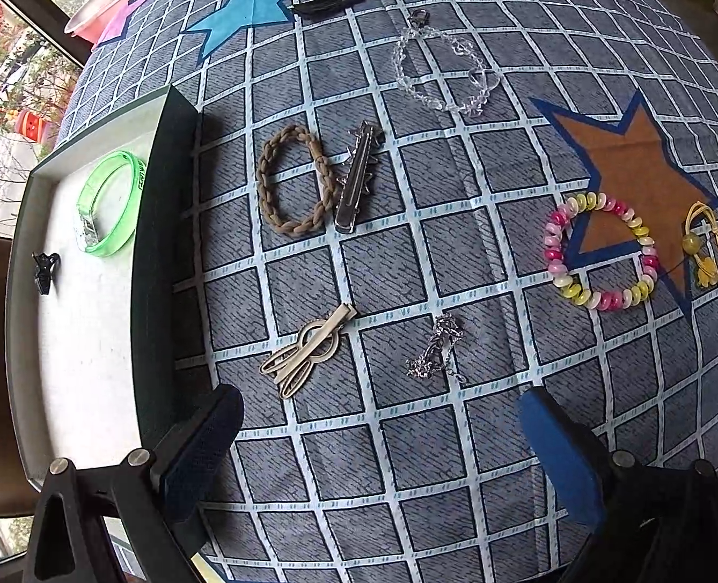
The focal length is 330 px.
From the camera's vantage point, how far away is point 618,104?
14.3 centimetres

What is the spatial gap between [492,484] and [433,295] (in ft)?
0.323

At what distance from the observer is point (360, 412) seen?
0.147 m

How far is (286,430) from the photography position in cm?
15.1

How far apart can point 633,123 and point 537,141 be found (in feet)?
0.286

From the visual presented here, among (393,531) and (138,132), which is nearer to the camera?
(393,531)

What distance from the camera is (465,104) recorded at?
0.507 feet

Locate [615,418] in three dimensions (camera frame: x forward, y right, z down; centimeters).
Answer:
(12.5, 13.2, 6.7)

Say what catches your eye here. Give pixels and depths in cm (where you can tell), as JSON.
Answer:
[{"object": "green bangle", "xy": [109, 205]}, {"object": "little chain", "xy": [436, 349]}, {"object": "cloth", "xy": [511, 151], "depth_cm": 15.1}, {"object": "small black clip", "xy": [44, 272]}, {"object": "metal clip", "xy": [356, 178], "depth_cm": 15.5}, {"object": "beige clip", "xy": [307, 349], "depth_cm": 15.2}]

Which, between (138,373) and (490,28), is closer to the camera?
(138,373)

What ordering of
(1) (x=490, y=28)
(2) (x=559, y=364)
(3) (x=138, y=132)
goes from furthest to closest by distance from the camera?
(3) (x=138, y=132) > (1) (x=490, y=28) > (2) (x=559, y=364)

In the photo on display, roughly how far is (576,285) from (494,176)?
68mm

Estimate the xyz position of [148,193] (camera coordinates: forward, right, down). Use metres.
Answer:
(0.148, -0.115, -0.052)

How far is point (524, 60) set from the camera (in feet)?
0.517

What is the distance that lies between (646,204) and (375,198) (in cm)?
16.1

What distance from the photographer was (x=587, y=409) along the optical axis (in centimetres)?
12.8

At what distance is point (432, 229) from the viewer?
0.503 ft

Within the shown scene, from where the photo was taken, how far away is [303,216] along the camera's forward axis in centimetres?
16.5
